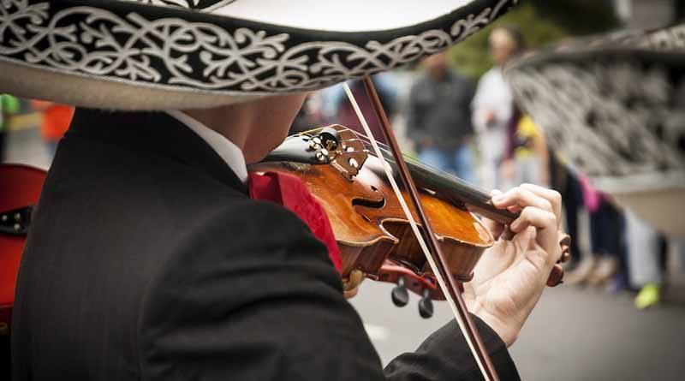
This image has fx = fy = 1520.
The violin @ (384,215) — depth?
1.73 metres
